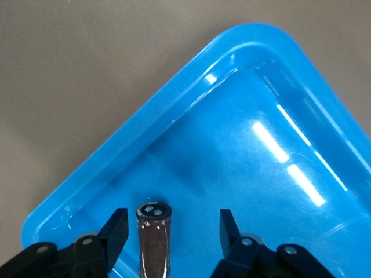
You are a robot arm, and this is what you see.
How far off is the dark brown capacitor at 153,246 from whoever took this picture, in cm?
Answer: 17.1
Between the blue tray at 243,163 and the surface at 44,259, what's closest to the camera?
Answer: surface at 44,259
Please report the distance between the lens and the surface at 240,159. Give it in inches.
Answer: 7.2
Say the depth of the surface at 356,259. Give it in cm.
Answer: 19.8
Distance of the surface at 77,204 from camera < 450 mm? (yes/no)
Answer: yes
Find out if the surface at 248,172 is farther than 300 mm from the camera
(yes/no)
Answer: no
